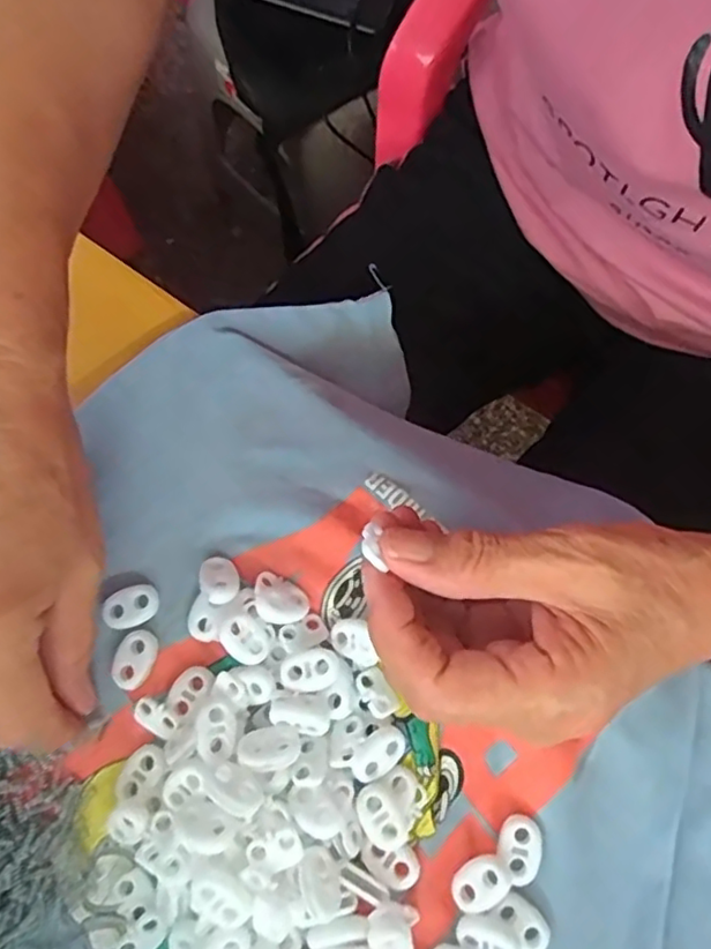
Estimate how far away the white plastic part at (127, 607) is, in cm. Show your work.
Opposite edges: (101, 607), (159, 607)
True span ≈ 2.3 cm
Apparent span = 159 − 101 = 58 px
Focal length ≈ 680 px
Depth = focal length × true span ÷ apparent span = 680 × 2.3 ÷ 58 = 27.0 cm
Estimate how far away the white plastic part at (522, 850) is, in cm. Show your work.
Opposite edges: (519, 814), (519, 887)
True span ≈ 2.6 cm
Apparent span = 887 − 814 = 73 px
Depth = focal length × true span ÷ apparent span = 680 × 2.6 ÷ 73 = 24.2 cm
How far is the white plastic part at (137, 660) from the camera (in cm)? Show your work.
Opposite edges: (147, 630), (120, 689)
True span ≈ 2.6 cm
Apparent span = √((147 − 120)² + (689 − 630)²) = 65 px
Depth = focal length × true span ÷ apparent span = 680 × 2.6 ÷ 65 = 27.2 cm
